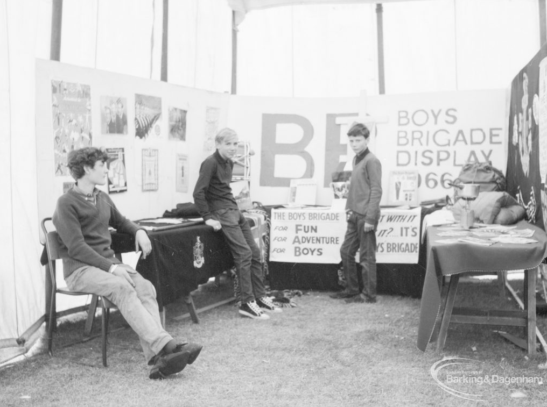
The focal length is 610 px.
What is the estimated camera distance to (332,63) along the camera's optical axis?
6.83 meters

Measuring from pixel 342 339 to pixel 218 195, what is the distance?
1.63 meters

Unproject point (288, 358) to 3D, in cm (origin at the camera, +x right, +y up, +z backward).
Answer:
(10, -100, -391)

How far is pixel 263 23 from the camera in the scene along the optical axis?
7.00m

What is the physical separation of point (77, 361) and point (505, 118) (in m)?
4.61

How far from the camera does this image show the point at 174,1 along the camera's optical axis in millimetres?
5960

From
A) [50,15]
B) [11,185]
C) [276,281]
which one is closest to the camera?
[11,185]

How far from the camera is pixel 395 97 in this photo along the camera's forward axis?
21.2 feet

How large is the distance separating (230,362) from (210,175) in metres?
1.73

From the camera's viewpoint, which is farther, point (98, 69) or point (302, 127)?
point (302, 127)

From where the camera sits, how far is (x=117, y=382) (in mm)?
3496

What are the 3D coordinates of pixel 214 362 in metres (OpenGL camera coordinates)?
(-0.38, -1.01, -3.85)

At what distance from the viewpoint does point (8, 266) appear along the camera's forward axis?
3.87 metres

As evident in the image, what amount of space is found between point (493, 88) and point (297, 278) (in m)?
2.80

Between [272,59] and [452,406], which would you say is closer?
[452,406]

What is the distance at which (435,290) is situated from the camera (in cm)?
369

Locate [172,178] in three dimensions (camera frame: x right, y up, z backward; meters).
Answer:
(-0.94, 0.23, -5.67)

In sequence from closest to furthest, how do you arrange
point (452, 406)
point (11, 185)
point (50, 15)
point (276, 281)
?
point (452, 406), point (11, 185), point (50, 15), point (276, 281)

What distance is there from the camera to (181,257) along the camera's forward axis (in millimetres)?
4634

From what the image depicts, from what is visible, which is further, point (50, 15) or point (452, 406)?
point (50, 15)

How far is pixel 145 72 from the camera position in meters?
5.63

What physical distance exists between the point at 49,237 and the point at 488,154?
4.34m

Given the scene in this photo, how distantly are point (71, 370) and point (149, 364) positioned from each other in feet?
1.64
